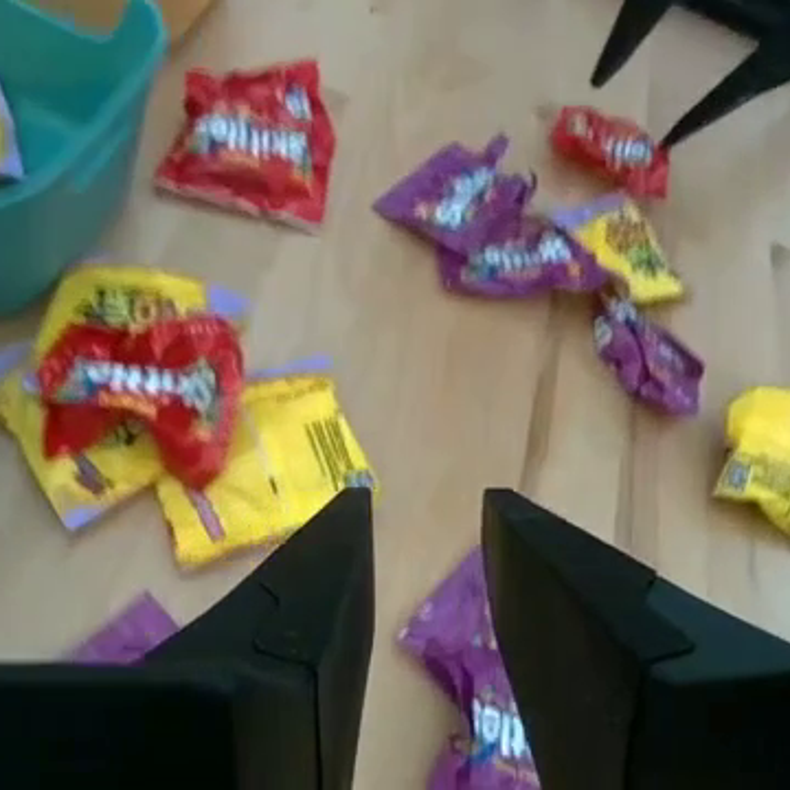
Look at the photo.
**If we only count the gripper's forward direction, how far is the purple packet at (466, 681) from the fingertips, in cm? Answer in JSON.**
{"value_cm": 10.6}

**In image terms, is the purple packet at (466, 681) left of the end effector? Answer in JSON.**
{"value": false}

